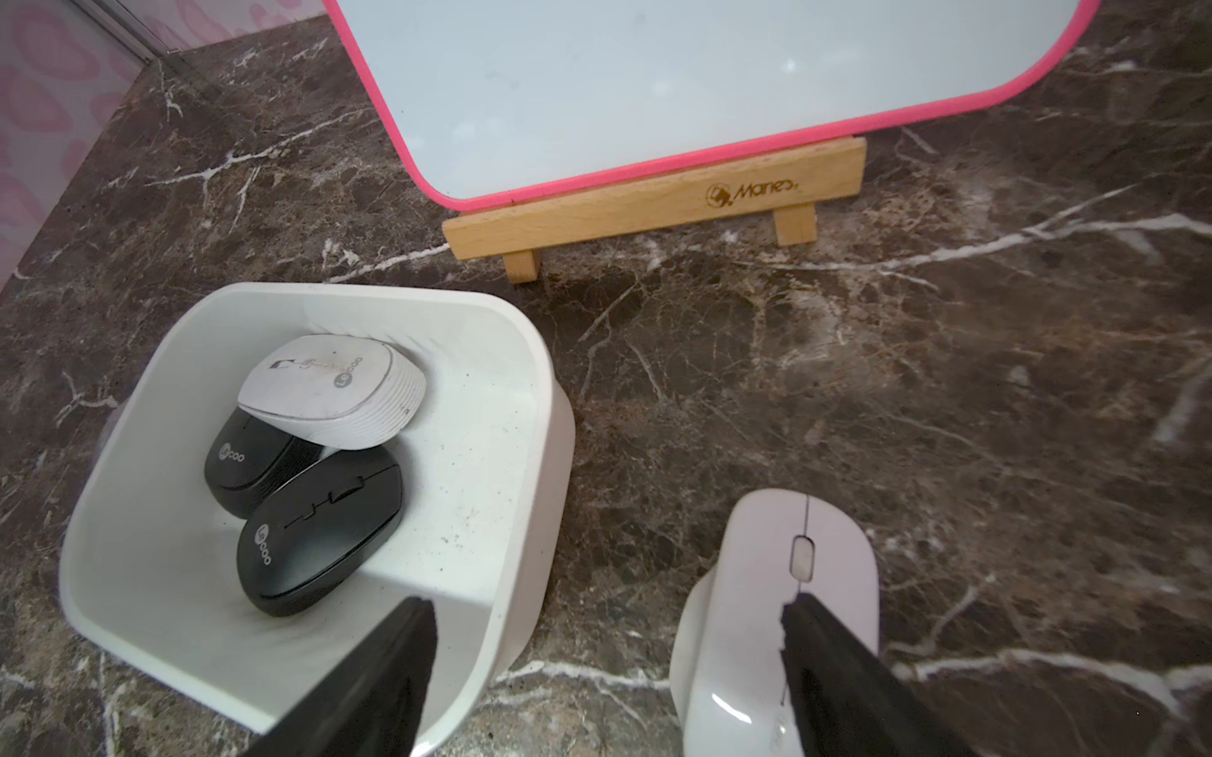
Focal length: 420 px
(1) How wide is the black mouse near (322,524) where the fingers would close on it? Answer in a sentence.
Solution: To grasp the black mouse near (322,524), the gripper must open about 5.7 cm.
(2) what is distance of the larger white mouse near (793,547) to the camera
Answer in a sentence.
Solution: The distance from the camera to the larger white mouse near (793,547) comes out to 16.1 cm.
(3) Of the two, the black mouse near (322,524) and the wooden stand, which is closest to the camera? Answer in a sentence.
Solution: Of the black mouse near (322,524) and the wooden stand, nearest the camera position is the wooden stand.
